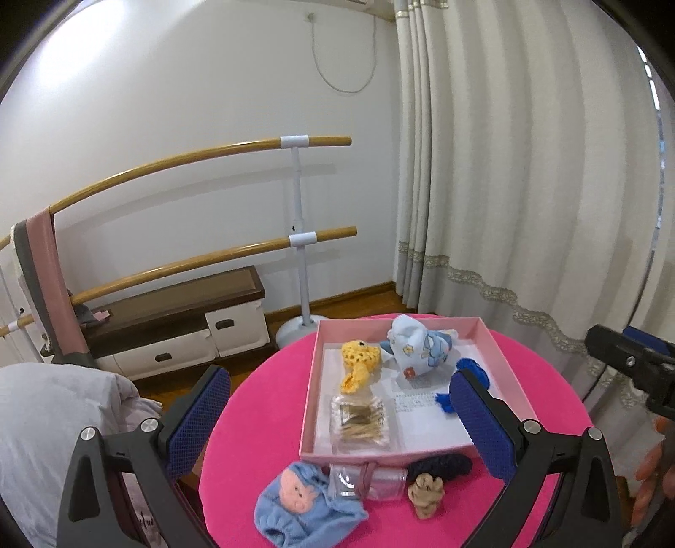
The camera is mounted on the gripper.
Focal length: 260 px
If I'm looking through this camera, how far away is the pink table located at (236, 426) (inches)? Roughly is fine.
Around 11 inches.
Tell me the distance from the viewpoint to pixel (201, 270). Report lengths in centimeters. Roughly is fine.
Maybe 131 centimeters.
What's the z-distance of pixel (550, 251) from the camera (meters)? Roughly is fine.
Pixel (550, 251) sits about 0.76 meters away.
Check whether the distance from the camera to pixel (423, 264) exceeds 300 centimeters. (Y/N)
N.
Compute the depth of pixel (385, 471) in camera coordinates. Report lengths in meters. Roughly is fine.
It's 0.21 meters away.
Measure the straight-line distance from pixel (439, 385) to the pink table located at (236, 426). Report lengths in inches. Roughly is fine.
Roughly 11 inches in a straight line.
